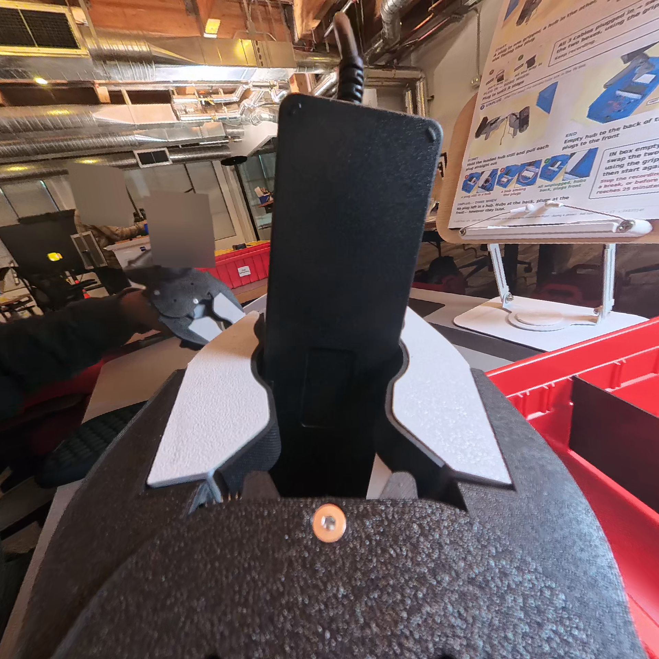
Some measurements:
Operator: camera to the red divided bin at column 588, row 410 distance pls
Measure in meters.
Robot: 0.218 m.
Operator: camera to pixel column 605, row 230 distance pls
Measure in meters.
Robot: 0.303 m.
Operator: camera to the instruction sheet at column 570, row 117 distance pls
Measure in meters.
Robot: 0.342 m.
